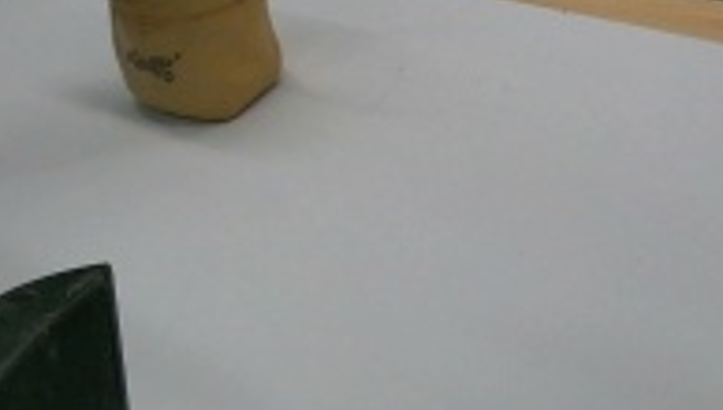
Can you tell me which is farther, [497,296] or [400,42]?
[400,42]

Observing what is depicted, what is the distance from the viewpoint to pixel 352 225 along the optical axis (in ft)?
1.117

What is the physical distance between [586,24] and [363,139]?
0.160 metres

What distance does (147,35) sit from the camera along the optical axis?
1.305 feet

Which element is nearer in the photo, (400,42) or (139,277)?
(139,277)

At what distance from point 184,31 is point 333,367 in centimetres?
19.1

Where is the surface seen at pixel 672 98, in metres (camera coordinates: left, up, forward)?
(-0.151, 0.051, 0.386)

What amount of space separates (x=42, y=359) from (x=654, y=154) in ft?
1.053

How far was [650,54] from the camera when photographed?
1.389ft

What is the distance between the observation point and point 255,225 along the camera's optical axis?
1.145 feet

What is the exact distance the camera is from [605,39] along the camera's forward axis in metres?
0.441

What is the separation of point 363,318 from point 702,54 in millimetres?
246

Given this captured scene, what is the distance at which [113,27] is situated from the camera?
0.416 meters

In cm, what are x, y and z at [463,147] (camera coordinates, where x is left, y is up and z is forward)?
(-4.8, 2.6, 37.5)

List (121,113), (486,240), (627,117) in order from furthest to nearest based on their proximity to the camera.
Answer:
(121,113)
(627,117)
(486,240)

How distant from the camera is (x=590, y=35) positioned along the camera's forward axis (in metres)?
0.446

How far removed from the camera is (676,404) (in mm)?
247

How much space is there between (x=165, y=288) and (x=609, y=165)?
0.637ft

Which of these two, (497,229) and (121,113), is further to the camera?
(121,113)

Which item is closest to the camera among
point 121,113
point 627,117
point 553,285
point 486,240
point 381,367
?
point 381,367

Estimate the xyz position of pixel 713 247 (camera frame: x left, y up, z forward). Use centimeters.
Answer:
(-13.5, -1.6, 30.1)

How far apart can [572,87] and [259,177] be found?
163 mm

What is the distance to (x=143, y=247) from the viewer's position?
1.137 feet
